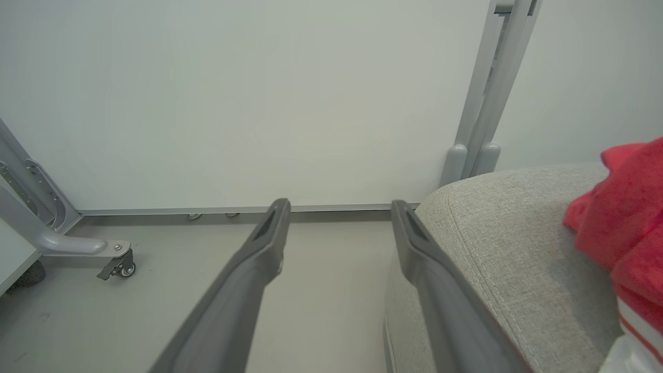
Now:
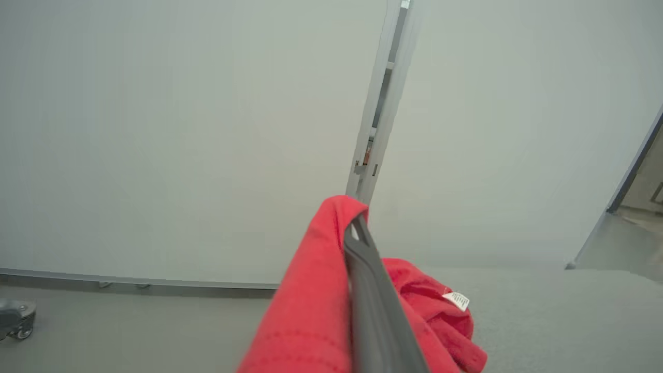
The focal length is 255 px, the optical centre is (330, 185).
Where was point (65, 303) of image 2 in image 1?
[162, 237]
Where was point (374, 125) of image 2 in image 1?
out of view
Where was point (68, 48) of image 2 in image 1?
out of view
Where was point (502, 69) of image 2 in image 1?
out of view
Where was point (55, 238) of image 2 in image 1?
[132, 174]
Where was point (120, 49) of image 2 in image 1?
out of view
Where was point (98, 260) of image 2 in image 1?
[180, 192]
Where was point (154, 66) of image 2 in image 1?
out of view
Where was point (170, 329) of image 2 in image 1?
hidden
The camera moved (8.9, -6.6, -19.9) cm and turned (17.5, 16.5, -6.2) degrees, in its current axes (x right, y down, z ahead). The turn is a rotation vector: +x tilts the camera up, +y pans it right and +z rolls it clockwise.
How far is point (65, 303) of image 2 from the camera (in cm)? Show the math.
Same point in image 1: (162, 237)
Lens distortion: too large to triangulate
Estimated depth ≈ 63.0 cm
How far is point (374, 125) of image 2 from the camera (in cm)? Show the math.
Same point in image 1: out of view, so can't triangulate
Estimated depth ≈ 67.3 cm
